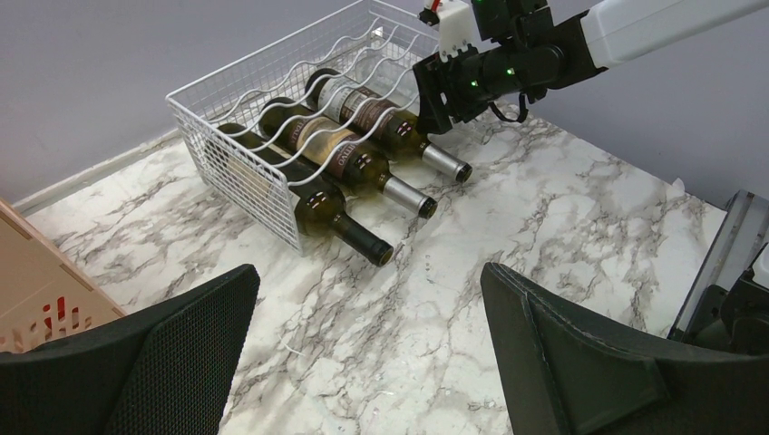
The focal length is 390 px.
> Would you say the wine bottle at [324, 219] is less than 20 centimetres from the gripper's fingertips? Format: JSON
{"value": false}
